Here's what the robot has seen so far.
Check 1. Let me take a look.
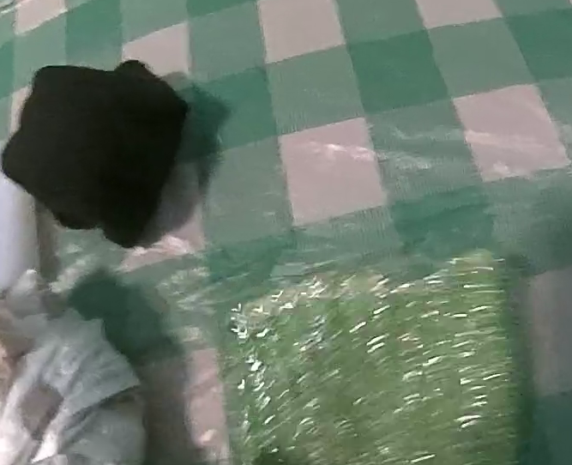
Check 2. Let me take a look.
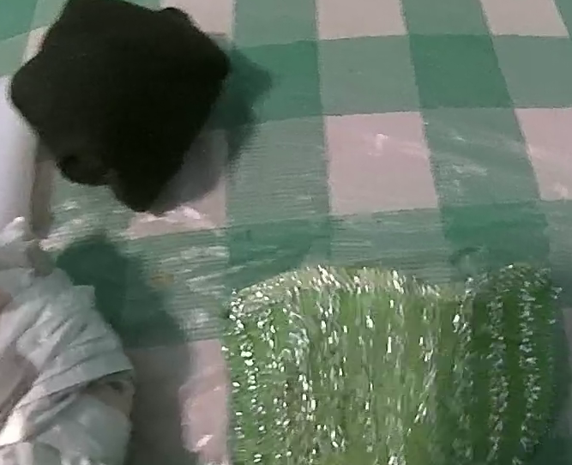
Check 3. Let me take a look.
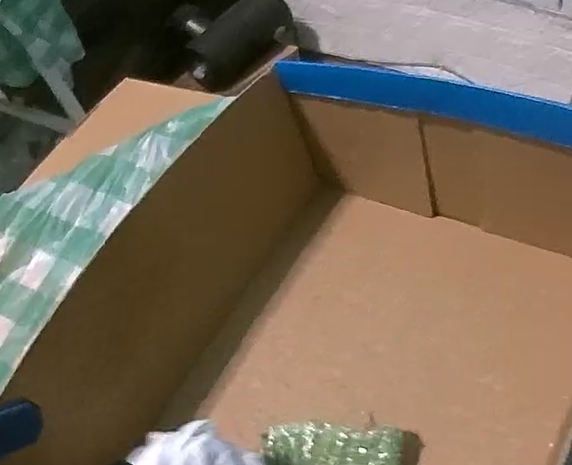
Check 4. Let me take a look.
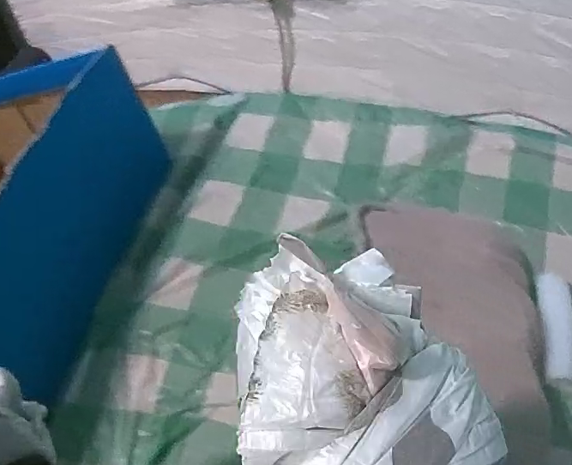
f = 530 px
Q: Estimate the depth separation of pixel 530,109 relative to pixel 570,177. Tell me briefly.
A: Measured from the camera, pixel 530,109 sits behind pixel 570,177 by 477 mm.
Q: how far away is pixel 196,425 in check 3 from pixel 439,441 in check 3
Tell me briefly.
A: Pixel 439,441 in check 3 and pixel 196,425 in check 3 sit about 123 mm from each other.
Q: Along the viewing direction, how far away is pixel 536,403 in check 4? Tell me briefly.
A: In camera coordinates, pixel 536,403 in check 4 has a depth of 211 mm.
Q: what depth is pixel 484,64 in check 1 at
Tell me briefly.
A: Pixel 484,64 in check 1 has a depth from the camera of 172 mm.
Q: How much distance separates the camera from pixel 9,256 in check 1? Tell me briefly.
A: Pixel 9,256 in check 1 appears at a camera distance of 176 mm.
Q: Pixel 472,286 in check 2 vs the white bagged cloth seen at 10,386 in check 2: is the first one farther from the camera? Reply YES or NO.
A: YES.
